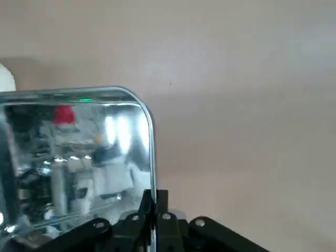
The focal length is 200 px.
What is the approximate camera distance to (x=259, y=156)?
63.6 cm

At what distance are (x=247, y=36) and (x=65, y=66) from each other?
49.0cm

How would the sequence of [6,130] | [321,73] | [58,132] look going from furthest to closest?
[321,73] > [6,130] > [58,132]

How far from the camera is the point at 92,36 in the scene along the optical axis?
0.49 metres

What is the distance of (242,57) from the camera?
57.4 cm

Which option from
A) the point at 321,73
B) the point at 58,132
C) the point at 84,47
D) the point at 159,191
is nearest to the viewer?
the point at 159,191

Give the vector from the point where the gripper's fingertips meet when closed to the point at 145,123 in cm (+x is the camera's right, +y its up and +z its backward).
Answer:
(-1.0, 5.7, -0.8)

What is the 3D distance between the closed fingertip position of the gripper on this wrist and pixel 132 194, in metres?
0.03

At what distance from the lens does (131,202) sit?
185mm

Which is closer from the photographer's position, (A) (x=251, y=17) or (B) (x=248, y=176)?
(A) (x=251, y=17)

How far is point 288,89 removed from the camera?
622 millimetres

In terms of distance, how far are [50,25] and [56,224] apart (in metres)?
0.46

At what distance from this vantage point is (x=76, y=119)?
177mm

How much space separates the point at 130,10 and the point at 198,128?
1.151 ft

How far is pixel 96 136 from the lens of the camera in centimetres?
17.6

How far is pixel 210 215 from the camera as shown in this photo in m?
0.63

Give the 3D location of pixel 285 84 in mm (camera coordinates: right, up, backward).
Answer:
(358, 129, -617)

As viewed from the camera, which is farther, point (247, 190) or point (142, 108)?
point (247, 190)

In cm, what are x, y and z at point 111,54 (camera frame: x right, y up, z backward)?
(-14.2, 18.0, -50.3)

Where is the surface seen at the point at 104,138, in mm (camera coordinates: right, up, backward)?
(-55, -10, -174)

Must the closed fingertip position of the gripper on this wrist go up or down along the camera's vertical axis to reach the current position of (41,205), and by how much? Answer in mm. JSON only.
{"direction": "down", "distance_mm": 24}

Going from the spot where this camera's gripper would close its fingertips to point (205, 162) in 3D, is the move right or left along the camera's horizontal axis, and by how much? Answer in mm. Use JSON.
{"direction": "right", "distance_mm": 117}

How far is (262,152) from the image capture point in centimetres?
63.6

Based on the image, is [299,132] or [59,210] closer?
[59,210]

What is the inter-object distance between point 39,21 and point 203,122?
469mm

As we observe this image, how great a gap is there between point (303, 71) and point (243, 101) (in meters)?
0.22

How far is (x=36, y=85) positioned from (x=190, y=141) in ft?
1.36
